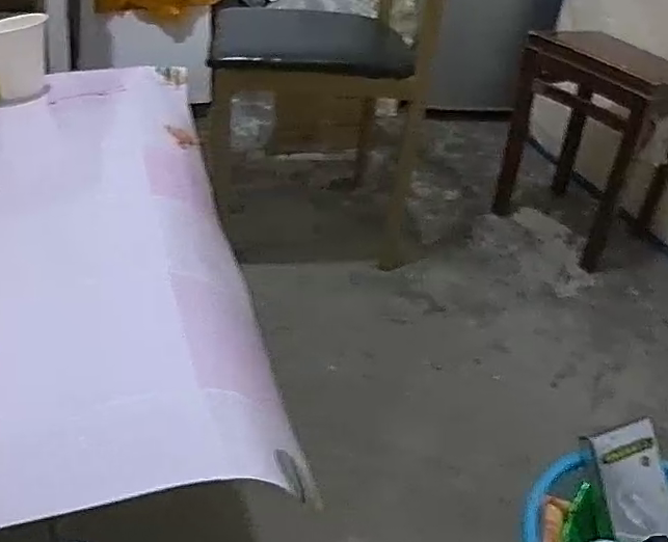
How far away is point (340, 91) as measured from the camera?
39.98 inches

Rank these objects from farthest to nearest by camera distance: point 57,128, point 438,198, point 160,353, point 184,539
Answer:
point 438,198
point 184,539
point 57,128
point 160,353

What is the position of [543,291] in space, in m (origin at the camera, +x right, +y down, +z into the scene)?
(0.415, 0.033, 1.228)

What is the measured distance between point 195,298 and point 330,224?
1.006 meters

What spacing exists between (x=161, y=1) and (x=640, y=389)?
1511 millimetres

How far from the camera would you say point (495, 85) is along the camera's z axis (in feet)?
6.316

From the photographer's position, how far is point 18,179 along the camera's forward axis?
461 mm

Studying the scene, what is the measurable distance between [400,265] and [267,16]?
1.867 feet

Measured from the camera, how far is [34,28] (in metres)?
0.578

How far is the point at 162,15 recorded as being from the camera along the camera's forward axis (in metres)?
1.637

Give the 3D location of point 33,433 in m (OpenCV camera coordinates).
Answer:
(-0.133, 0.066, 0.252)

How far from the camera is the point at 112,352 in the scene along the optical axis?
30.0 cm

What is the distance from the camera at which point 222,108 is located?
39.54 inches

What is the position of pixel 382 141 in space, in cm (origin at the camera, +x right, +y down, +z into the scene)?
(12.9, -35.5, 172.3)

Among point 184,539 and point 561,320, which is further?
point 561,320

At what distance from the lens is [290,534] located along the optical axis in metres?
0.737

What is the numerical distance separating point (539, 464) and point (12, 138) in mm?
788

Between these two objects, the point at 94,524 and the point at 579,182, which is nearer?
the point at 94,524

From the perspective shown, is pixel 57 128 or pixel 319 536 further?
pixel 319 536

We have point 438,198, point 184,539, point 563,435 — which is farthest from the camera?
point 438,198

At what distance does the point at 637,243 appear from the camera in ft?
4.719

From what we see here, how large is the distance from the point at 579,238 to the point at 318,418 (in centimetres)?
84.2

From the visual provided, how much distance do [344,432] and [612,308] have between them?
655 millimetres
